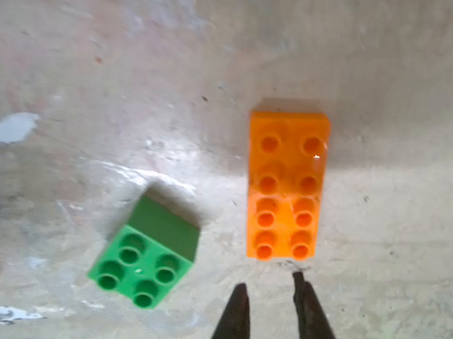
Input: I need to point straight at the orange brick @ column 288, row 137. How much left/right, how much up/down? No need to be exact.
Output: Right: 1 cm and up: 3 cm.
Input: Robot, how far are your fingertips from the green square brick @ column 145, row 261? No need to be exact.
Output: 6 cm.
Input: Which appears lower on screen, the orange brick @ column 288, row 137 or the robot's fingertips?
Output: The robot's fingertips.
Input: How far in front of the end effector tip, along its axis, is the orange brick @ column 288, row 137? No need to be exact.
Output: 4 cm.
